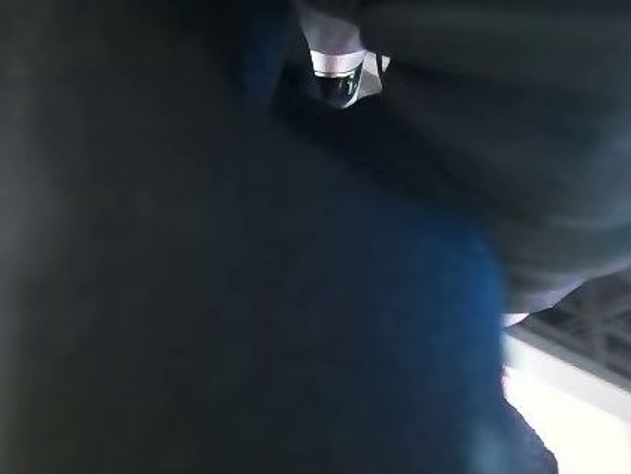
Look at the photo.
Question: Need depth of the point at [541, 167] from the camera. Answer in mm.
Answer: I'd estimate 75 mm.

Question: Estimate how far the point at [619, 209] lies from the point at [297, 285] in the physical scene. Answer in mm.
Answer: Roughly 53 mm in a straight line.

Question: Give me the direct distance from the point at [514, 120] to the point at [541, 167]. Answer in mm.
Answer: roughly 9 mm

